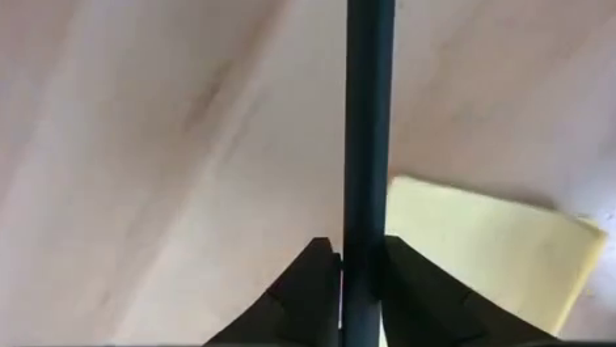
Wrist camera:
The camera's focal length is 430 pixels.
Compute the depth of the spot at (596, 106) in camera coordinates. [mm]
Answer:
127 mm
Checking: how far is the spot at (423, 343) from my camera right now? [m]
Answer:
0.069 m
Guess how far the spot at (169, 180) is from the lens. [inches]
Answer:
4.7 in
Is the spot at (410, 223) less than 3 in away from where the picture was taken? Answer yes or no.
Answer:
no
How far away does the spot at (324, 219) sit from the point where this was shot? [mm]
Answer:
129 mm
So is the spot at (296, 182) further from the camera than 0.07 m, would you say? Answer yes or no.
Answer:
yes
